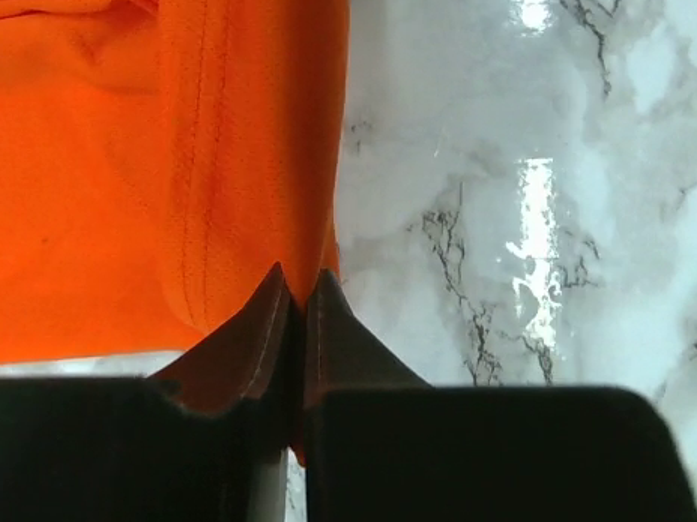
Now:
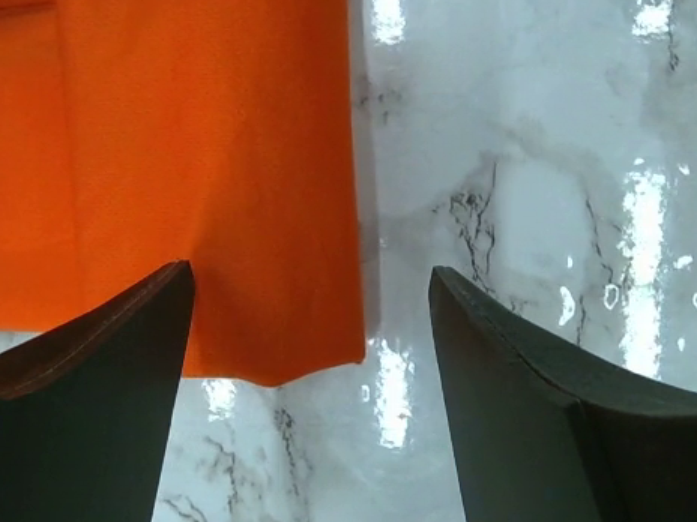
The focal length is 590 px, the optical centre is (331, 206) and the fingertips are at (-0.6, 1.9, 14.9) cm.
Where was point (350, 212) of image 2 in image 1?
[335, 238]
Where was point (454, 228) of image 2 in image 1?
[427, 244]
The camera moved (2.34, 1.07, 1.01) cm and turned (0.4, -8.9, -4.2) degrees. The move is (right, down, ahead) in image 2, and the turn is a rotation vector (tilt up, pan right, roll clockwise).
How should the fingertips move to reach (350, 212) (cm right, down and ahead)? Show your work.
Same point in image 1: (335, 238)
Lens distortion: small
Corrected for the turn = (335, 238) rotated by (-0.4, 8.9, 4.2) degrees = (425, 246)
Parallax in x = 425 - 350 = 75 px
Pixels from centre = 425 - 331 = 94 px
Depth = (focal length × move right - pixels from centre × move ahead) / parallax = (590 × 2.34 - 94 × 1.01) / 75 = (1380.6 - 94.94) / 75 = 1285.66 / 75 = 17.1 cm
Right of the camera = (x - centre x) × depth / focal length = (350 - 331) × 17.1 / 590 = 0.6 cm
Down from the camera = (y - centre y) × depth / focal length = (212 - 206) × 17.1 / 590 = 0.2 cm
Offset = (right, down, depth) - fingertips = (0.6, 0.2, 17.1) - (-0.6, 1.9, 14.9) = (1.2, -1.7, 2.2) cm
Is that point where the fingertips would close? no
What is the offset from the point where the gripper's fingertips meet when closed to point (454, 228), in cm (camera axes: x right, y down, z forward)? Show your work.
Same point in image 1: (427, 244)
Lens distortion: small
Corrected for the turn = (427, 244) rotated by (-0.4, 8.9, 4.2) degrees = (521, 260)
Parallax in x = 521 - 454 = 67 px
Pixels from centre = 521 - 331 = 190 px
Depth = (focal length × move right - pixels from centre × move ahead) / parallax = (590 × 2.34 - 190 × 1.01) / 67 = (1380.6 - 191.9) / 67 = 1188.7 / 67 = 17.7 cm
Right of the camera = (x - centre x) × depth / focal length = (454 - 331) × 17.7 / 590 = 3.7 cm
Down from the camera = (y - centre y) × depth / focal length = (228 - 206) × 17.7 / 590 = 0.7 cm
Offset = (right, down, depth) - fingertips = (3.7, 0.7, 17.7) - (-0.6, 1.9, 14.9) = (4.3, -1.2, 2.8) cm
Is that point where the fingertips would close? no
